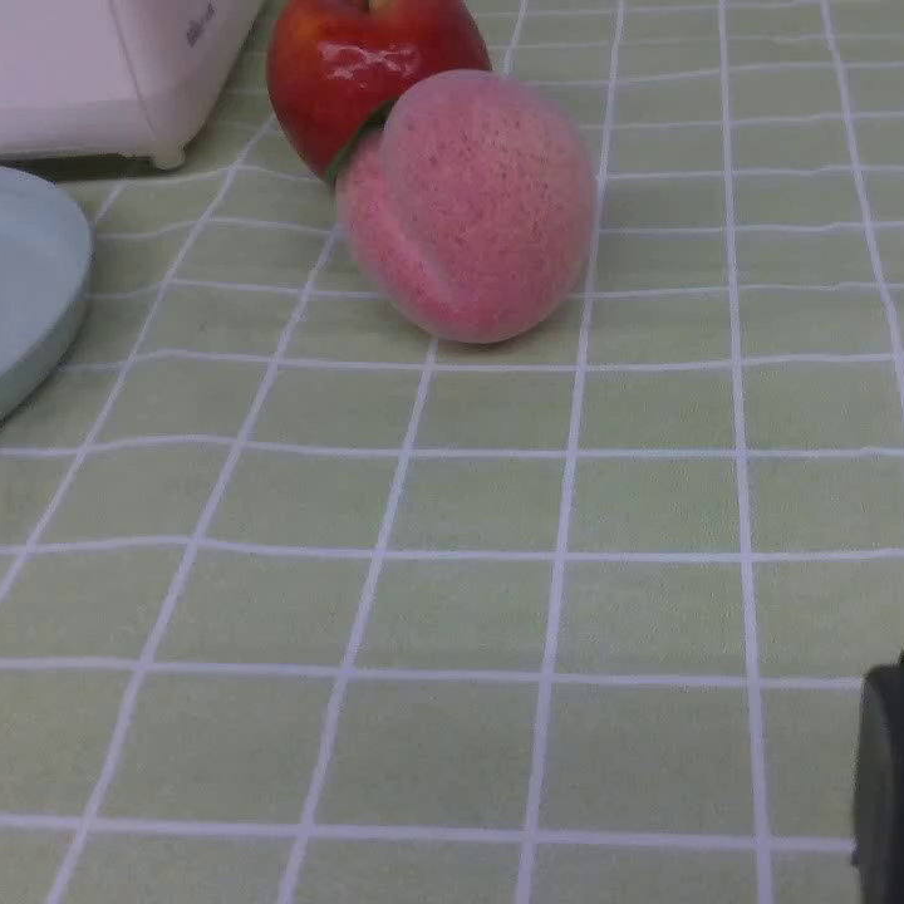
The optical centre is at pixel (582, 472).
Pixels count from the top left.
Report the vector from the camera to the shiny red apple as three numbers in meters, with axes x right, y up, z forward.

(-0.078, 0.144, 0.389)

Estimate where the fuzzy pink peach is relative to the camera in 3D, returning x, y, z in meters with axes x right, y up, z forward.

(-0.033, 0.080, 0.324)

